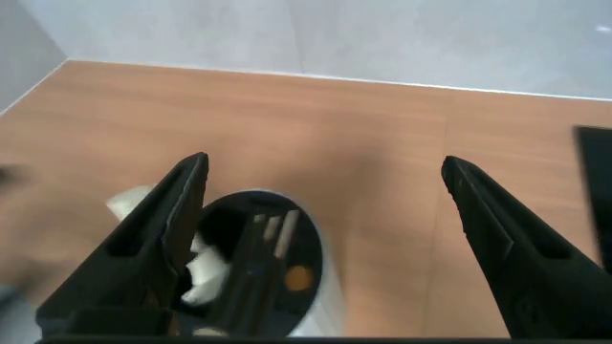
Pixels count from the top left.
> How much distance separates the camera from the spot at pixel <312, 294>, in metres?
0.248m
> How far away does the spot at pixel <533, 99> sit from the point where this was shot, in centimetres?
61.4cm
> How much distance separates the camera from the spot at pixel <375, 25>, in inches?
23.4in
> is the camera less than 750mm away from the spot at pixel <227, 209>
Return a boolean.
True
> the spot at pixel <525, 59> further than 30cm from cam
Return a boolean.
True
